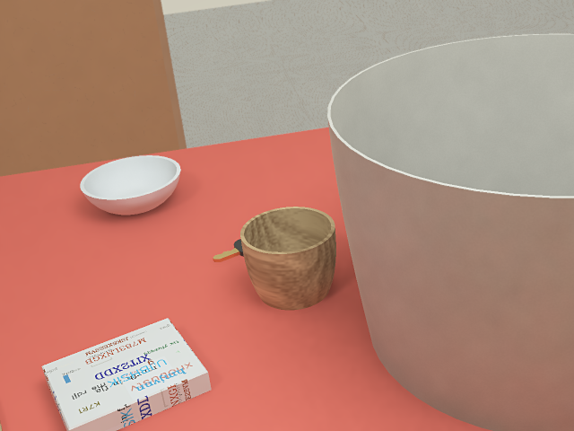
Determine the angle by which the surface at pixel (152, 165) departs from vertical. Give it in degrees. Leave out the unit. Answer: 24
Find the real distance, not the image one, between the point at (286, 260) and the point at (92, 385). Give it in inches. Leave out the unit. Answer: 5.1
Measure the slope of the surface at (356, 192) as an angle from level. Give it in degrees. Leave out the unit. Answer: 86
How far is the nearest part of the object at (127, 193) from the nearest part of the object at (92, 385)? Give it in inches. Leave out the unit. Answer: 6.0
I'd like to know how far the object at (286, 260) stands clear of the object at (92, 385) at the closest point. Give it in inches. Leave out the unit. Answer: 2.2
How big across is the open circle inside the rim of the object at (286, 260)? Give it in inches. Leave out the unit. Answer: 2.1
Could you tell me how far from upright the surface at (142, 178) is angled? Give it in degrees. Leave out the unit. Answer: 43
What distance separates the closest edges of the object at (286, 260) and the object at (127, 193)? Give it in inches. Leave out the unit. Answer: 4.9
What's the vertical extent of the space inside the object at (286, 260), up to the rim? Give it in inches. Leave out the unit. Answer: 1.5
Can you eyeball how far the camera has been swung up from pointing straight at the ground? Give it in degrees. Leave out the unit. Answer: 62
